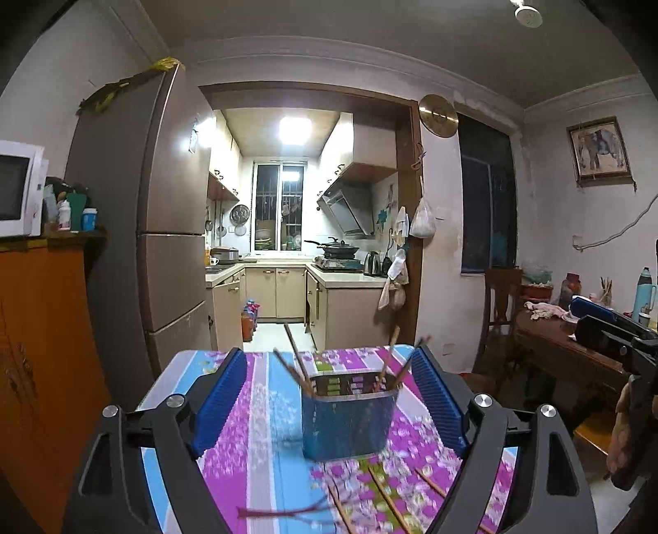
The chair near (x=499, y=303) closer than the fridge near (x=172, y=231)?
No
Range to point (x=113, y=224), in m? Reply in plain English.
It's about 0.65 meters away.
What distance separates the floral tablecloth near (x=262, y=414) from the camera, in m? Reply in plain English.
0.45 meters, roughly.
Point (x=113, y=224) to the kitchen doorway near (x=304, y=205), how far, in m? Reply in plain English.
The distance is about 3.13 meters.
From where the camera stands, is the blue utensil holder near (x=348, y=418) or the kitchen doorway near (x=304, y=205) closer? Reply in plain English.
The blue utensil holder is the nearer one.
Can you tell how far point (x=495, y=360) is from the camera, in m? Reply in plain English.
About 1.59 meters from the camera.
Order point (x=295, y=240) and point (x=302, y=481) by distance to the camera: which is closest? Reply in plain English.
Looks like point (x=302, y=481).
